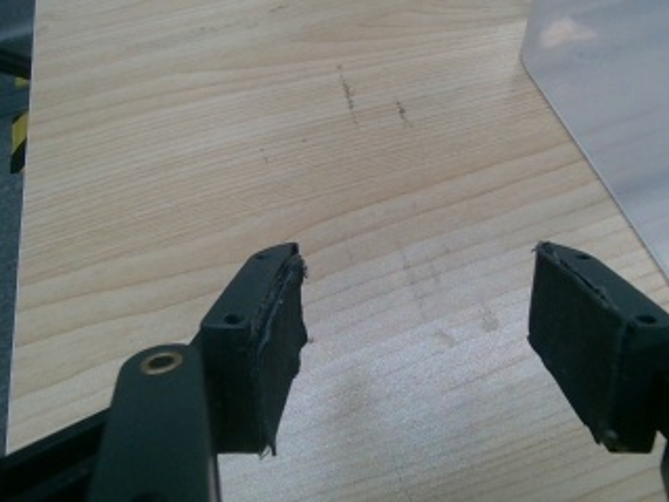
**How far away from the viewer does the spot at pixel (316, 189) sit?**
7.4 inches

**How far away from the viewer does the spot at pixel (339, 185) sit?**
7.4 inches

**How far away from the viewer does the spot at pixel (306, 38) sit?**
9.1 inches

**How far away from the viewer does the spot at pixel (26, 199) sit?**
8.2 inches

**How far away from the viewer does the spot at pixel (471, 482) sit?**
5.2 inches

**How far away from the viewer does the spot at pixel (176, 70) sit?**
9.2 inches

